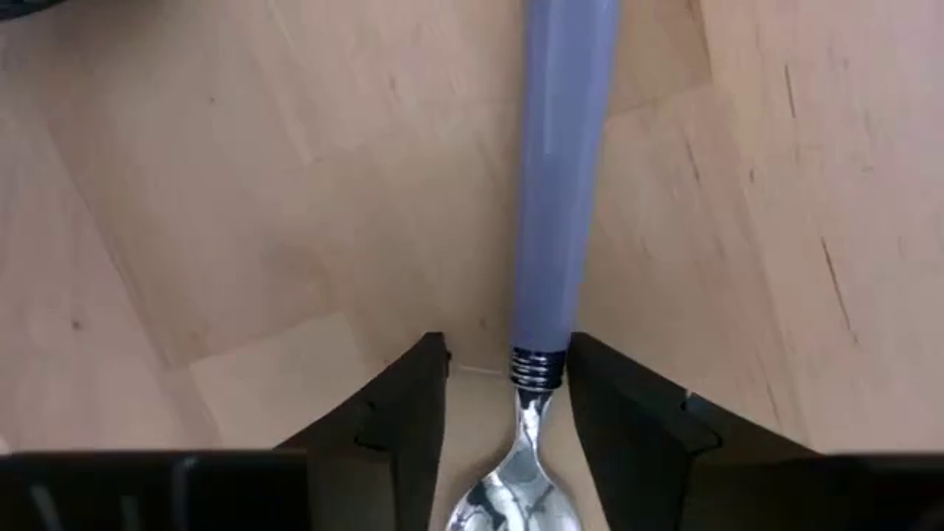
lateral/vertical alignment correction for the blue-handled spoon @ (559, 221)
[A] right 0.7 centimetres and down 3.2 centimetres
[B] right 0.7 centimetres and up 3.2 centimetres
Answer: B
